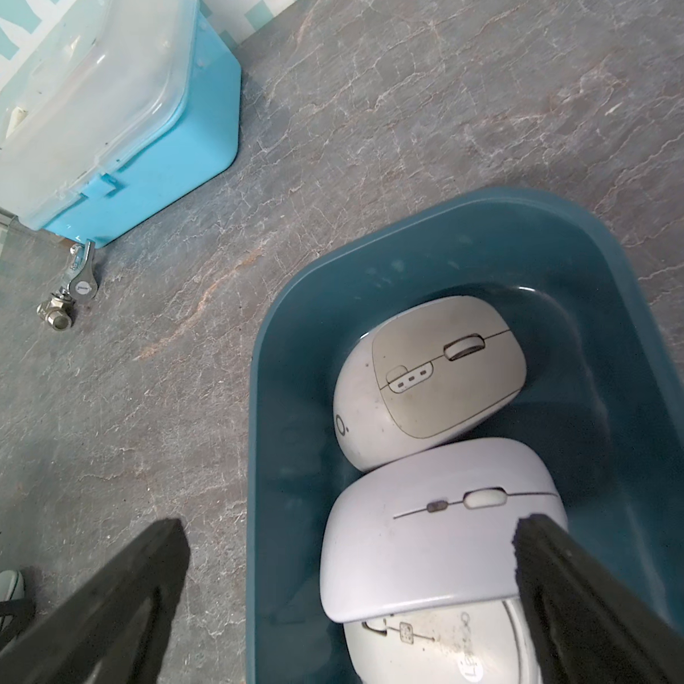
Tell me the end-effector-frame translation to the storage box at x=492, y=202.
right: 5.6cm; up: 6.2cm; forward: 9.7cm
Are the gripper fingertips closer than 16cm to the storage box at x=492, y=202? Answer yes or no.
yes
